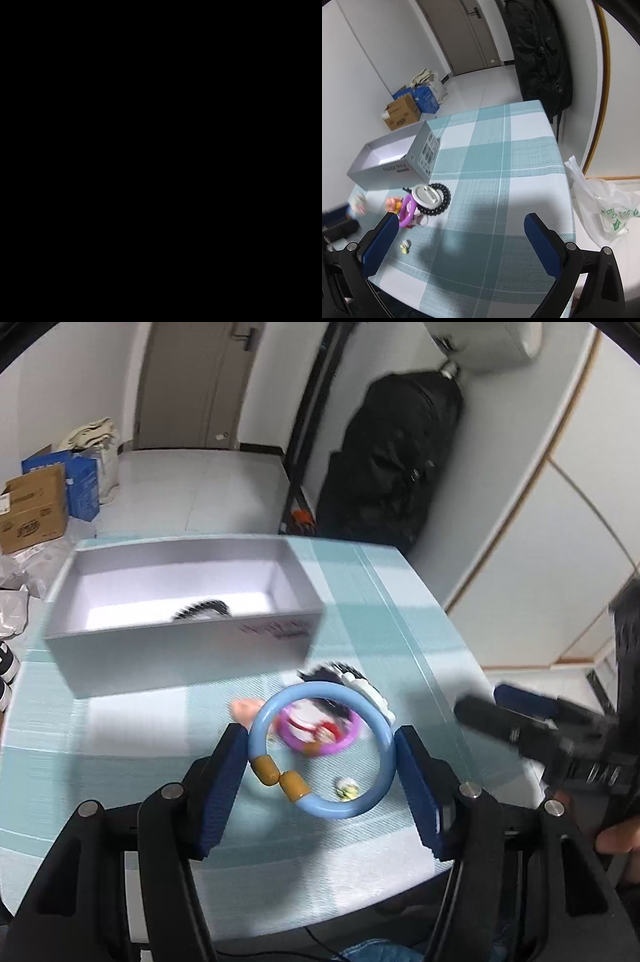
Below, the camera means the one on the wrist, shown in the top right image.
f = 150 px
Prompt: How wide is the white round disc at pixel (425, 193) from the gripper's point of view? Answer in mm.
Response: around 41 mm

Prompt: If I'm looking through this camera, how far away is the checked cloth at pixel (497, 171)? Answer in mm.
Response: around 199 mm

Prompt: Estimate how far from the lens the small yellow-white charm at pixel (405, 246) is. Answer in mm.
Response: around 166 mm

